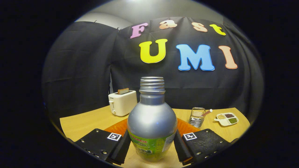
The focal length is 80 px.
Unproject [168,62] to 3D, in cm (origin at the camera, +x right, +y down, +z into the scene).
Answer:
(14.1, -23.8, 61.6)

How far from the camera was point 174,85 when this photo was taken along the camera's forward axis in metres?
0.607

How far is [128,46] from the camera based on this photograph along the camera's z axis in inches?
31.00

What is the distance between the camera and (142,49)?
70.5 centimetres

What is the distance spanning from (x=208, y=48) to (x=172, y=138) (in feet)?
2.542

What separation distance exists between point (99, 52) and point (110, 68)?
12.87 inches

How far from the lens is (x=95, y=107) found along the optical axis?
2.502ft

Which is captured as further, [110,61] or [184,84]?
[110,61]

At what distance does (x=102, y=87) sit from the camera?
849 mm

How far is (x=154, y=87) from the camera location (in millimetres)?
79

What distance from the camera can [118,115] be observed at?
429 millimetres

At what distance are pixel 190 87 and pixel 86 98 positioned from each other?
3.652 ft

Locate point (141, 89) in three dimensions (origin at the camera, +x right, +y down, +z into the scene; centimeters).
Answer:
(-1.1, 0.3, 8.4)

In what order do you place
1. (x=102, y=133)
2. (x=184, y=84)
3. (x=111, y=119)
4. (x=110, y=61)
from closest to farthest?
(x=102, y=133)
(x=111, y=119)
(x=184, y=84)
(x=110, y=61)

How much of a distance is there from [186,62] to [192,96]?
324 millimetres

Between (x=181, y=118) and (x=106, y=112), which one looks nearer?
(x=181, y=118)

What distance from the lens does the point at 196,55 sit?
20.02 inches
